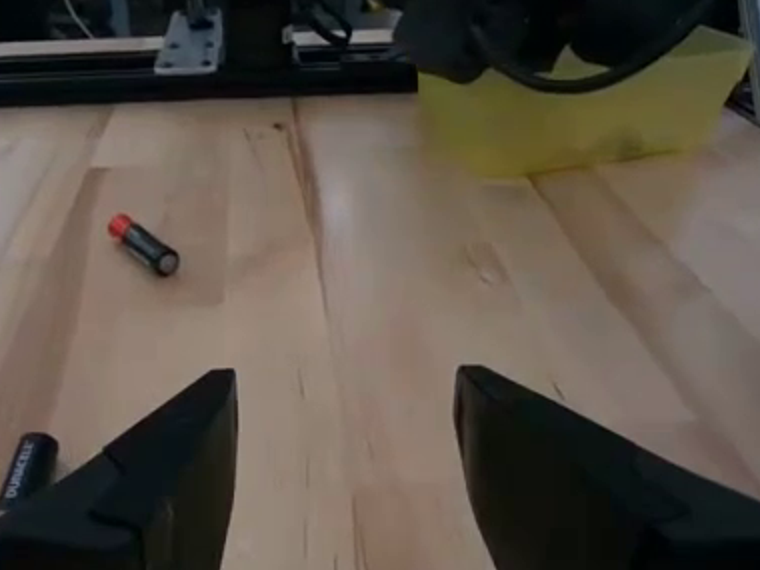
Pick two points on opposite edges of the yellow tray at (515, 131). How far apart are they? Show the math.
True size ≈ 18.7 cm
Edges: (430, 135), (735, 82)
Apparent size = √((735 - 430)² + (135 - 82)²) = 310 px
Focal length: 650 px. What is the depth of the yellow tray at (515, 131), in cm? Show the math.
Distance = focal length × true size / apparent size = 650 × 18.7 / 310 = 39.2 cm
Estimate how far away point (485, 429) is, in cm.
9.3
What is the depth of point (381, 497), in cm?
22.0
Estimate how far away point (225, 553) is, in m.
0.203
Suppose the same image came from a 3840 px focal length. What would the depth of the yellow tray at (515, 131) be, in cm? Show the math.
Distance = focal length × true size / apparent size = 3840 × 18.7 / 310 = 231.6 cm
